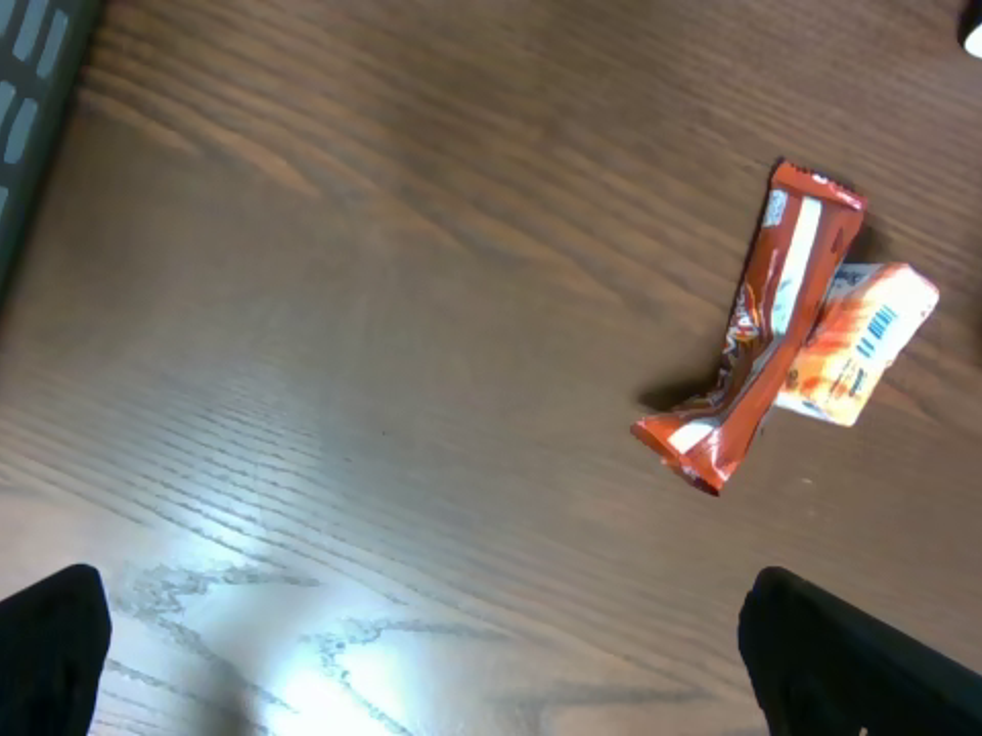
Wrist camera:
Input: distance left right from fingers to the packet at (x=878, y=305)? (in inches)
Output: 8.1in right
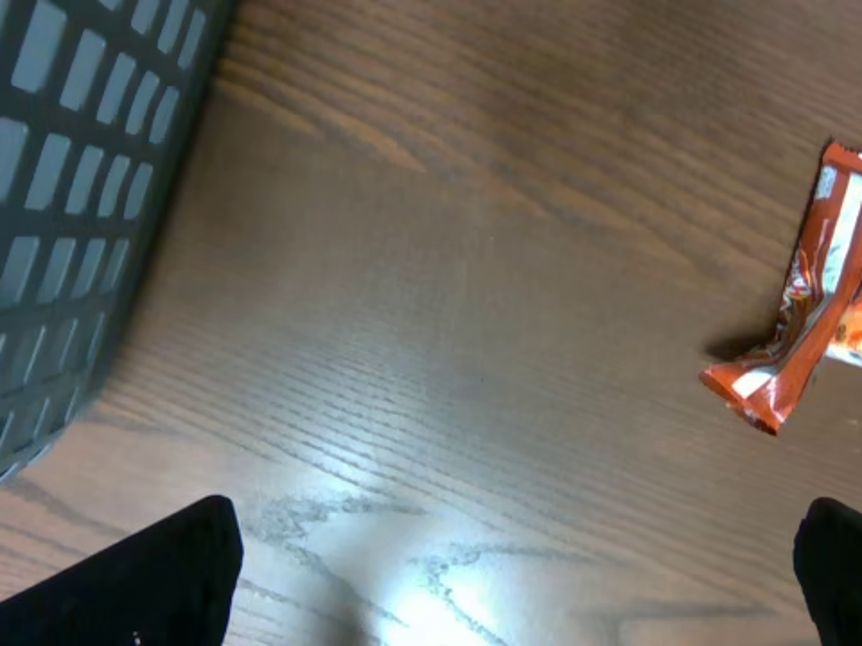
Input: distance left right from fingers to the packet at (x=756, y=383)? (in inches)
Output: 5.1in right
